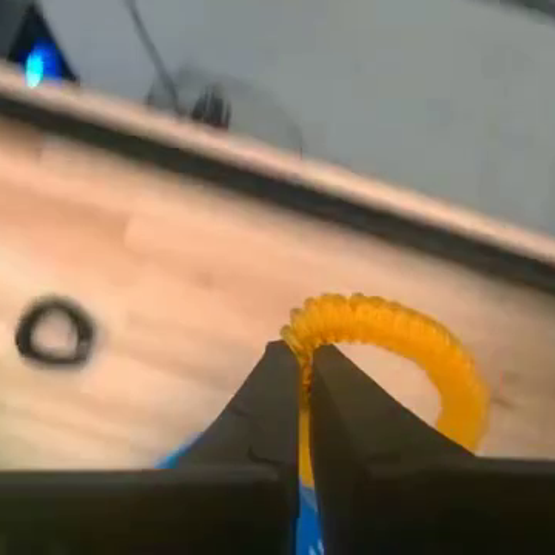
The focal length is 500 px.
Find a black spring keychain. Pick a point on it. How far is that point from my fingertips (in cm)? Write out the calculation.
Where the fingertips would meet: pixel (297, 365), depth ≈ 10.9 cm
Black spring keychain: pixel (48, 306), depth ≈ 34.1 cm
Forward = object depth - fingertip depth = 34.1 - 10.9 = 23.2 cm
Right of the fingertips ≈ -14.8 cm
Down from the fingertips ≈ -0.1 cm
Distance = √(forward² + right² + down²) = √(23.2² + (-14.8)² + (-0.1)²) = 27.5 cm
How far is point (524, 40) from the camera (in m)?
1.281
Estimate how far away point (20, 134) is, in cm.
36.2
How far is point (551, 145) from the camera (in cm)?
124.0
